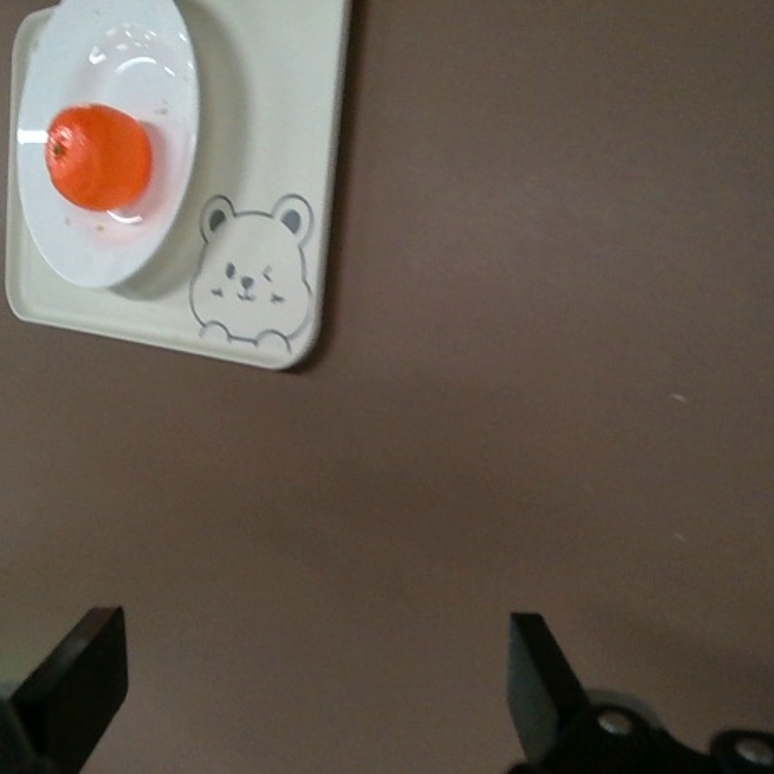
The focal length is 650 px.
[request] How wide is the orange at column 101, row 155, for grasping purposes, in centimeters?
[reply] About 7.1 centimeters across.
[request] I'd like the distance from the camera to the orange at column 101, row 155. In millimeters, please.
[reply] The depth is 441 millimeters.
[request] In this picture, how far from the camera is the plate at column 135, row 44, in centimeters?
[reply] Looks like 47.6 centimeters.
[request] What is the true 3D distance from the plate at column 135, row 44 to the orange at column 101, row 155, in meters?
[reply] 0.102 meters or so.
